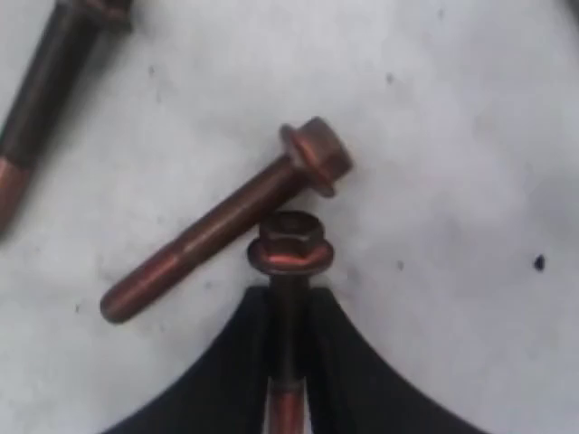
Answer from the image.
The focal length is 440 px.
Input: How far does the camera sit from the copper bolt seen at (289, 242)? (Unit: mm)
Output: The copper bolt seen at (289, 242) is at a depth of 96 mm.
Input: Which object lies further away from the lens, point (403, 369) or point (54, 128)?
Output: Of point (403, 369) and point (54, 128), the more remote from the camera is point (403, 369).
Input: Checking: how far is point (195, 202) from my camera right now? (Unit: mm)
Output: Point (195, 202) appears at a camera distance of 121 mm.
